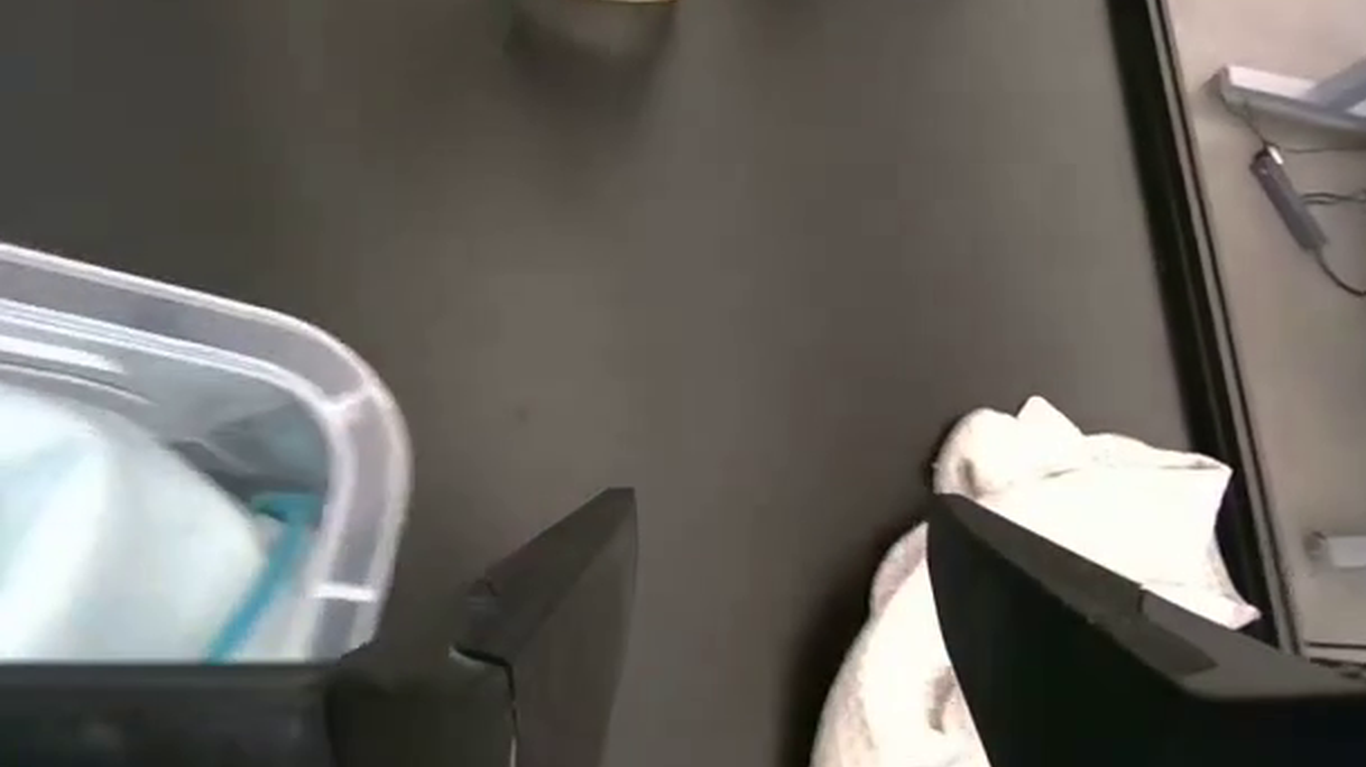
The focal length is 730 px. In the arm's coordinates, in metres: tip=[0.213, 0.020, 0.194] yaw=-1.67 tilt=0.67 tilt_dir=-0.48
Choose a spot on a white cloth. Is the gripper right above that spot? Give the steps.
White cloth: pixel (1118, 498)
Where the gripper would land: (607, 556)
Error right in the image ~ 0.231 m
Error up in the image ~ 0.028 m
Image right, in the arm's axes = (cos(yaw), sin(yaw)) = (cos(-1.67), sin(-1.67)) = (-0.099, -0.995)
Image up, in the arm's axes = (-sin(yaw), cos(yaw)) = (0.995, -0.099)
Move = error right * image right + error up * image up = 0.231 * (-0.099, -0.995) + 0.028 * (0.995, -0.099) = (0.005, -0.233) m
Target = tip + move = (0.213, 0.020) + (0.005, -0.233) = (0.218, -0.213) m
Distance to move = sqrt(0.005**2 + (-0.233)**2) = 0.233 m
Lined up (within 0.02 m)? 0.233 >= 0.02, so no
